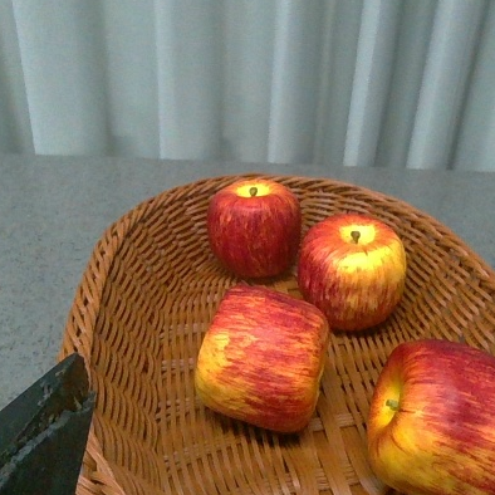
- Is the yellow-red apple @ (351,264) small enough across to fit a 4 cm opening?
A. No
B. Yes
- A
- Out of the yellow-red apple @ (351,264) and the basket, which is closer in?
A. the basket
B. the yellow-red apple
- A
